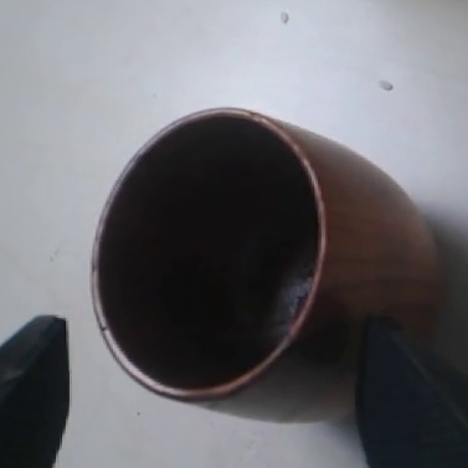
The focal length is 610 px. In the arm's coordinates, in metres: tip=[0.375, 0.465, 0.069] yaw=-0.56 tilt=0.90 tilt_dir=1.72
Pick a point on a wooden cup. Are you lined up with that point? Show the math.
Wooden cup: pixel (252, 240)
Where the gripper would land if it went straight down: (228, 359)
Offset right in the picture ≈ -0.032 m, ignoring height (the point only appears right of the landing spot because of the viewpoint)
Offset up in the picture ≈ 0.038 m
Picture right, in the arm's axes = (cos(yaw), sin(yaw)) = (cos(-0.56), sin(-0.56)) = (0.847, -0.531)
Picture up, in the arm's axes = (-sin(yaw), cos(yaw)) = (0.531, 0.847)
Move = offset right × picture right + offset up × picture up = -0.032 × (0.847, -0.531) + 0.038 × (0.531, 0.847) = (-0.007, 0.049) m
Goal = tip + move = (0.375, 0.465) + (-0.007, 0.049) = (0.368, 0.514) m
Distance to move = √((-0.007)² + 0.049²) = 0.049 m
Lined up (within 0.02 m)? 0.049 ≥ 0.02, so no
